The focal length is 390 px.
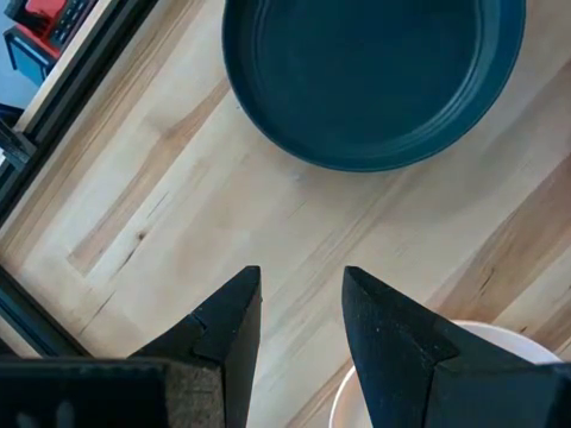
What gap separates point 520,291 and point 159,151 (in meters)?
0.299

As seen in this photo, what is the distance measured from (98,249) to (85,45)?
170mm

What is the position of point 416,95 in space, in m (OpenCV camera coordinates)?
(0.094, -0.085, 0.280)

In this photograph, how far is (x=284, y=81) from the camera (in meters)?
0.291

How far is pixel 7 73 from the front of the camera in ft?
4.271

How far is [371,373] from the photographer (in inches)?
3.31

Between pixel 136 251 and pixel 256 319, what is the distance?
0.869 feet

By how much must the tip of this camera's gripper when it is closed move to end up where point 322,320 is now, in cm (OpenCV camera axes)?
(2.3, 6.4, 19.6)

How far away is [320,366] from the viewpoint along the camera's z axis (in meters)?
0.308

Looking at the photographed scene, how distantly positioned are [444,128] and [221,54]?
180mm

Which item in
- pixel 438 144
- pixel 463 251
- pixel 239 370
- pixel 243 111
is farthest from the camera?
pixel 243 111

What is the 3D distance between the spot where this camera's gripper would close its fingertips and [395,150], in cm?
19.2

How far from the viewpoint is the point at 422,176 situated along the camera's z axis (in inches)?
11.43

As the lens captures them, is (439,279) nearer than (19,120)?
Yes

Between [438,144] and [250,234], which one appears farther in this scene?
[250,234]

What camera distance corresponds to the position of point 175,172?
0.319 metres

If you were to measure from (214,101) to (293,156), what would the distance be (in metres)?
0.079

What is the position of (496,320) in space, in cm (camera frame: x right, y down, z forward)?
(15.5, 7.8, 28.7)

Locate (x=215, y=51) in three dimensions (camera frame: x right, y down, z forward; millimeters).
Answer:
(-57, -131, 309)

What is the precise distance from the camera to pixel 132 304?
12.97 inches

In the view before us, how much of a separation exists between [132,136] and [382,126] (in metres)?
0.204

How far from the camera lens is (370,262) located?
0.980 feet

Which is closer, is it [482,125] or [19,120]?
[482,125]

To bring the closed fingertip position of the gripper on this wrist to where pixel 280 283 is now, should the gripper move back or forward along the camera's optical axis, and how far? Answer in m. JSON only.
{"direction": "forward", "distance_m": 0.200}

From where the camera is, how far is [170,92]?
31.6 cm

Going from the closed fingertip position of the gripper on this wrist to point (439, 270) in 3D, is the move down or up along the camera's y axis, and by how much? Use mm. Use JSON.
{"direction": "down", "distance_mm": 22}

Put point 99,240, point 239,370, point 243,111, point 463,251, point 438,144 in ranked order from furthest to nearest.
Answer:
point 99,240
point 243,111
point 463,251
point 438,144
point 239,370
